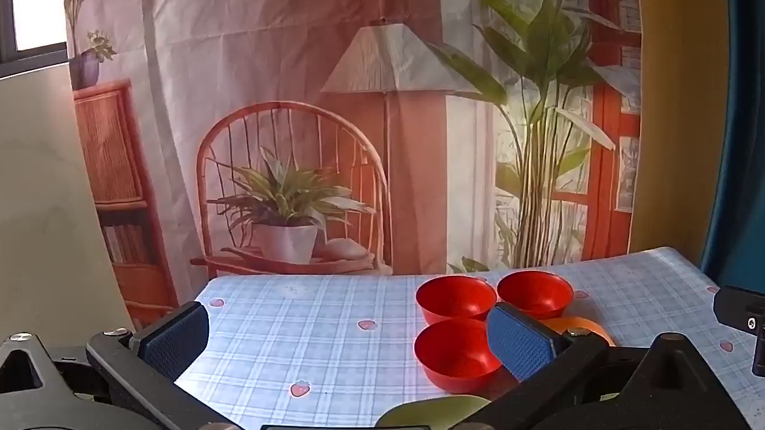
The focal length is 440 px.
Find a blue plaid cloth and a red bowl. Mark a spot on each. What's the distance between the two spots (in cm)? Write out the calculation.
Blue plaid cloth: pixel (301, 349), depth ≈ 62.8 cm
Red bowl: pixel (448, 297), depth ≈ 67.0 cm
Difference across the image ≈ 24.2 cm
Depth difference = 67.0 − 62.8 = 4.2 cm
Straight-line distance = √(difference across the image² + depth difference²) = √(24.2² + 4.2²) = 24.6 cm
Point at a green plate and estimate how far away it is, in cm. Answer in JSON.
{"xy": [445, 411], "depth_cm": 43.8}
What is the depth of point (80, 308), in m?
1.202
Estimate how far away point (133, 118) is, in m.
0.995
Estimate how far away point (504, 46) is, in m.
0.730
